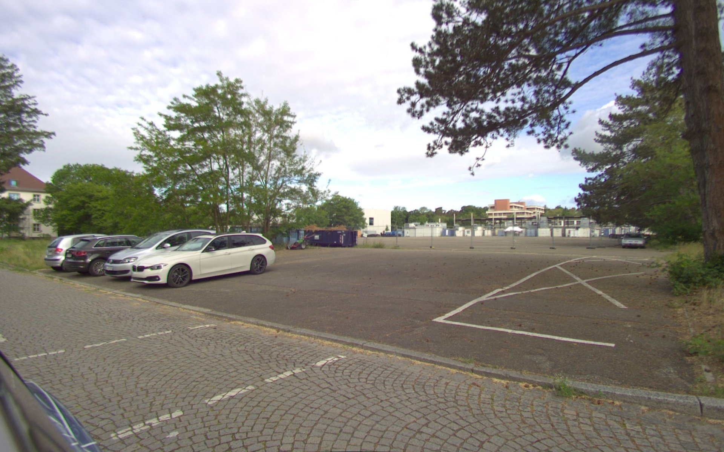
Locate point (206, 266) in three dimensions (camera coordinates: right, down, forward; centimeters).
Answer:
(-449, 123, 1128)

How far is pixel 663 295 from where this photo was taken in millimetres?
7601

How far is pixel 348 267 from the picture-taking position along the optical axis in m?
14.4

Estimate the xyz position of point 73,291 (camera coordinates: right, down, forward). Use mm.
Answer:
(-7957, 1827, 10585)

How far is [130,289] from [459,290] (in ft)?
30.1

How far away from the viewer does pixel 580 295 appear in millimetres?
7981

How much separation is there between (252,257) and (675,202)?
129 ft

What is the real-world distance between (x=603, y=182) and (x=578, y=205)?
412cm

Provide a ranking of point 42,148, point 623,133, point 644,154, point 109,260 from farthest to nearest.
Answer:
point 42,148 > point 623,133 > point 644,154 > point 109,260

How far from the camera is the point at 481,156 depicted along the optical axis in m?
11.7

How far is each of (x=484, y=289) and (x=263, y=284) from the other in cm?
597

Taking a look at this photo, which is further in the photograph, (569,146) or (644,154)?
(644,154)

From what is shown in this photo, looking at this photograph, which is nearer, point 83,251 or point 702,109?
point 702,109

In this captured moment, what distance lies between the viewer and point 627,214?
38.8m

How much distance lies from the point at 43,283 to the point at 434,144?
43.9 feet

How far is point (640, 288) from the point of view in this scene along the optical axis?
855 cm

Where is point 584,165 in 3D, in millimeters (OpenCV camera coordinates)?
(26074, -6568, 43037)

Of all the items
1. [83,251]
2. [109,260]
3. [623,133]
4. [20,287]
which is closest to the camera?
[20,287]

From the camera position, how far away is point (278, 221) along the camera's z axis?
2631 cm

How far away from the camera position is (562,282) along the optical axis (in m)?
9.76

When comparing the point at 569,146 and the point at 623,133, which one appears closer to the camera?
the point at 569,146

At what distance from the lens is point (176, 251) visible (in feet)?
38.0

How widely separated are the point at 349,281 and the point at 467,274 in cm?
374
